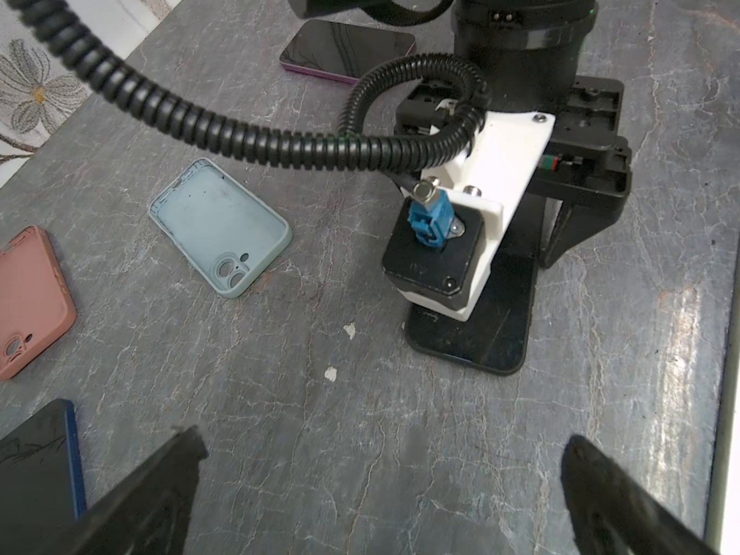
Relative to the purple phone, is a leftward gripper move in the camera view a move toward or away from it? toward
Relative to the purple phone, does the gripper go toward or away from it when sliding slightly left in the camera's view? toward
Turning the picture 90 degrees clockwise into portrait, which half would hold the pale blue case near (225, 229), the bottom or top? top
